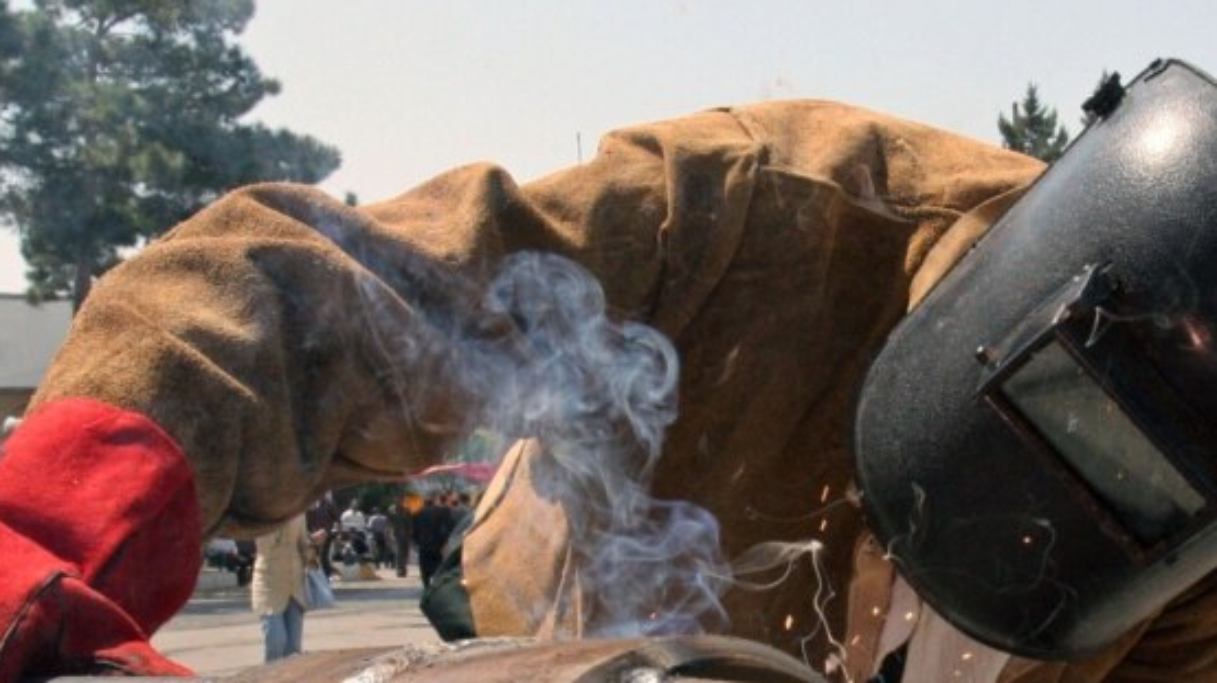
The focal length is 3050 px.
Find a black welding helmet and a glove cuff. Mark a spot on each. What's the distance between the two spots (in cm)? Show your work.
Black welding helmet: at (1147, 363), depth ≈ 154.5 cm
Glove cuff: at (97, 501), depth ≈ 139.2 cm
Offset in the image plane ≈ 51.2 cm
Depth offset = 154.5 - 139.2 = 15.3 cm
Distance = √(offset in the image plane² + depth offset²) = √(51.2² + 15.3²) = 53.4 cm
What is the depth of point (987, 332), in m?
1.590
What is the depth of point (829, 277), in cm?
181.7
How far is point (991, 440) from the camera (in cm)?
158.8
